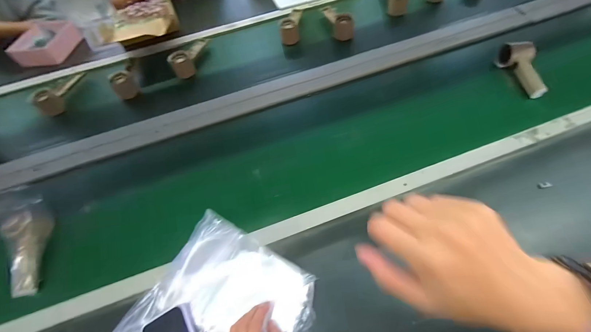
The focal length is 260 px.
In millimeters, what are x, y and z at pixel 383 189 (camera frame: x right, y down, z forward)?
(178, 49, 534)

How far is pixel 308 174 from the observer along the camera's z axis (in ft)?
3.573

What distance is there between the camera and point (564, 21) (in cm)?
89.3

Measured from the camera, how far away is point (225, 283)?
0.456 metres

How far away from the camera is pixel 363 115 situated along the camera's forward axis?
3.433ft

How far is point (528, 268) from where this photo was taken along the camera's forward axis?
184mm

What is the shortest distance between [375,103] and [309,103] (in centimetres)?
26.5

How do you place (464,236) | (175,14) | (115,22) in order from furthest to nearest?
(175,14), (115,22), (464,236)

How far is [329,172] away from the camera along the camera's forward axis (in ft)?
3.564

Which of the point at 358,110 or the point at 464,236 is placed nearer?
the point at 464,236

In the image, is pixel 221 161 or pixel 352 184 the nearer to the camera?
pixel 221 161

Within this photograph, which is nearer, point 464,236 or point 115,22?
point 464,236

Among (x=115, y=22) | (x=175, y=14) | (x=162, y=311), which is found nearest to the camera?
(x=162, y=311)

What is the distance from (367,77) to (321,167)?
16.30 inches

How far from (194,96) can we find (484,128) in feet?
3.103

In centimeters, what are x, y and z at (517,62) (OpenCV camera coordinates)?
(53.0, -24.7, 62.8)

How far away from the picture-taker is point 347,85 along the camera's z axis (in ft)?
3.561

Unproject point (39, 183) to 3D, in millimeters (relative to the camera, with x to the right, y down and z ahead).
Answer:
(-482, 33, 495)

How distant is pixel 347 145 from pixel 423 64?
413 millimetres

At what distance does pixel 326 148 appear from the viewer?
3.574 feet

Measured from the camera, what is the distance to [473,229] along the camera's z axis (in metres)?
0.181

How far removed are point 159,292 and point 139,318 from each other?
0.045m

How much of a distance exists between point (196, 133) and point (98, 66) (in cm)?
33.9
